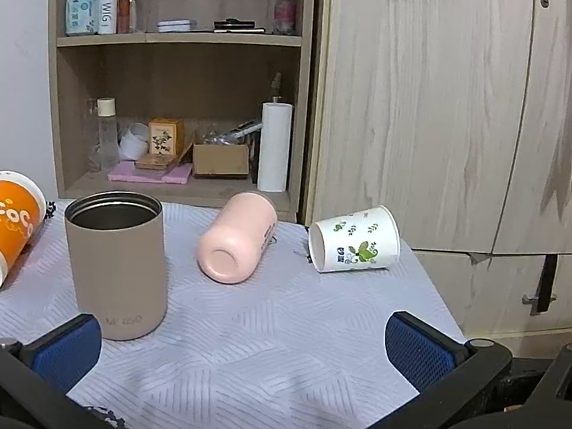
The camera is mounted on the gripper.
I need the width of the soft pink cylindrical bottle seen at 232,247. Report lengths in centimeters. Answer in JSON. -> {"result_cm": 5.5}
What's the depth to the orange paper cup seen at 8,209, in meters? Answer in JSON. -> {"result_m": 0.400}
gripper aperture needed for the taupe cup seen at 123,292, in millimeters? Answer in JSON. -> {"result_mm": 71}
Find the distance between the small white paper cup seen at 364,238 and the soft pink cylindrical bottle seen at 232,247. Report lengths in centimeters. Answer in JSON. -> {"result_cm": 13.1}
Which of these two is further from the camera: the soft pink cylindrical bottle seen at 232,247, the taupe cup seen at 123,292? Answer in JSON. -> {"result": "soft pink cylindrical bottle"}
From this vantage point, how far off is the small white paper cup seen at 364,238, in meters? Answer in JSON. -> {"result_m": 0.423}
